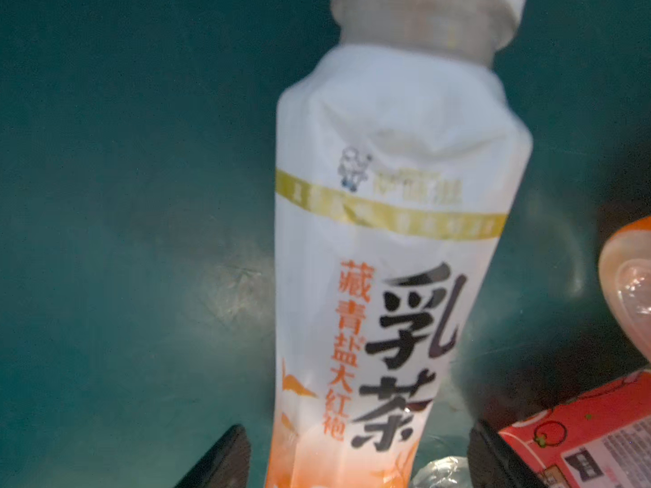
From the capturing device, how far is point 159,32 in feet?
0.31

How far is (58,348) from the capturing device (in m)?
0.14

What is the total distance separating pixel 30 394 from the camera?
0.484 feet

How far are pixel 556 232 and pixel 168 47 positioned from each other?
0.14 meters

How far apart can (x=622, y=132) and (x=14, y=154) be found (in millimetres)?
199

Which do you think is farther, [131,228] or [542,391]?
[542,391]

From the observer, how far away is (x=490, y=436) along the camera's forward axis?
0.08 meters

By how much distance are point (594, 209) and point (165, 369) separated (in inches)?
7.33

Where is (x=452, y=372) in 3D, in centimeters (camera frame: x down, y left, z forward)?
(5.7, -6.0, 13.4)

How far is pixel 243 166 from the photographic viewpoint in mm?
105

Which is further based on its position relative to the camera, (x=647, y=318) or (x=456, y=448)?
(x=456, y=448)

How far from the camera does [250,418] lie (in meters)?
0.15

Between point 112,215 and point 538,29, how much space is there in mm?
148

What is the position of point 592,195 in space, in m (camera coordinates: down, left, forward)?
(-0.017, -0.098, 0.102)

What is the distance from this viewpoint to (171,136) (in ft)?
0.34

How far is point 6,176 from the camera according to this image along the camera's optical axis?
11.1cm

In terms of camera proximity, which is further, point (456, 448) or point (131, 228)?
point (456, 448)

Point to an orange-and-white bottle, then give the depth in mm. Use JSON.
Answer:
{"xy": [378, 228], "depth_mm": 58}
